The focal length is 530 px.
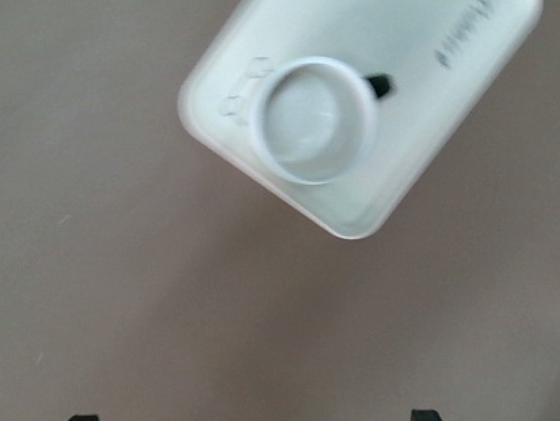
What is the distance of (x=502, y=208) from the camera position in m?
0.542

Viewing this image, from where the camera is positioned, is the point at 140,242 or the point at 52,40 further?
the point at 140,242

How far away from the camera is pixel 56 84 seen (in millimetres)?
440

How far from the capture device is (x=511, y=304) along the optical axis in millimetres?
569

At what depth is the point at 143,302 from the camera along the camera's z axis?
1.606 feet

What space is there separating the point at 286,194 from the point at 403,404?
0.272 m

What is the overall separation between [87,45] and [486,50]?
0.363 meters

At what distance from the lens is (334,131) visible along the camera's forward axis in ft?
1.610

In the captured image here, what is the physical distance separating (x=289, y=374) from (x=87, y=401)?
0.197 metres

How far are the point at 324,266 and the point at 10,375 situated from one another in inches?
12.15

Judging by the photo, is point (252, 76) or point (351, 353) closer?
point (252, 76)

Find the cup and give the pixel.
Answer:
[319,120]

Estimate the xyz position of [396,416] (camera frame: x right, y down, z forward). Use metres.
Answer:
(0.128, 0.226, 0.568)

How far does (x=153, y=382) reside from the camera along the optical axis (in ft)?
1.663

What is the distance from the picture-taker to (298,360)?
0.532 m

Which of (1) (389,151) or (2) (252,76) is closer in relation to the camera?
(2) (252,76)

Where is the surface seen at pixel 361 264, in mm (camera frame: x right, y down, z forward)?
(82, 54, 524)

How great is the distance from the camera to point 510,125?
0.526 metres
